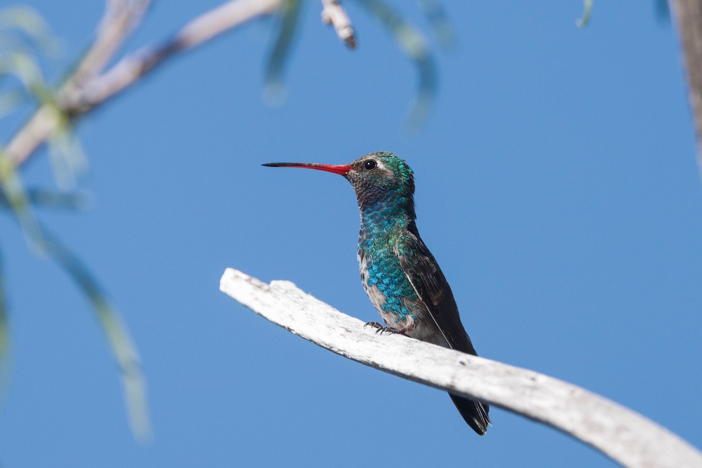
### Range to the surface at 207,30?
roughly 123 mm

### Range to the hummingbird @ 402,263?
roughly 237 mm

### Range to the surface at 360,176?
roughly 252 mm

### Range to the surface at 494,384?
roughly 164 mm

